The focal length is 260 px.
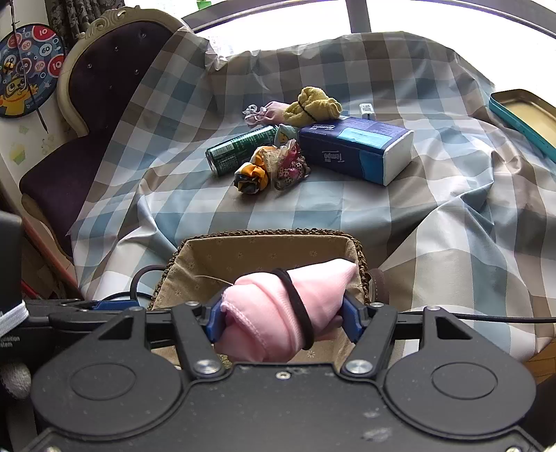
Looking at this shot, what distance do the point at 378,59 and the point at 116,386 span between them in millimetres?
763

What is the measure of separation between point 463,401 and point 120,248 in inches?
16.01

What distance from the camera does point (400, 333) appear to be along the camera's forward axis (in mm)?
84

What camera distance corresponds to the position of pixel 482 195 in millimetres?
259

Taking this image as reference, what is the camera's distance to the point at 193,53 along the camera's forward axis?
628 mm

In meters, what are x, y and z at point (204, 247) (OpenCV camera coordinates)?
(-0.106, 0.024, 0.331)

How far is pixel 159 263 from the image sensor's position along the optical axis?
0.35 metres

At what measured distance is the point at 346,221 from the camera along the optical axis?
31.3 centimetres

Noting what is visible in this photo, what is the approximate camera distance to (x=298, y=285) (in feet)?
0.39

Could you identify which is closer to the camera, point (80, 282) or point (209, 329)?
point (209, 329)

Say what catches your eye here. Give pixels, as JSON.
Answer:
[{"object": "dark elastic band", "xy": [298, 309]}]

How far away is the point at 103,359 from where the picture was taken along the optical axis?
0.05 meters

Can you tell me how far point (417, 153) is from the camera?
0.38 metres

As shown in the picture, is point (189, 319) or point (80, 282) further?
point (80, 282)

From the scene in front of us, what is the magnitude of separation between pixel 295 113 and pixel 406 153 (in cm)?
19.6

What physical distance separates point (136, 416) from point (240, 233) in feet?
0.94

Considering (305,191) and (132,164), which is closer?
(305,191)

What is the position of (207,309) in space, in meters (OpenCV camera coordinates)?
(-0.031, 0.032, 0.098)
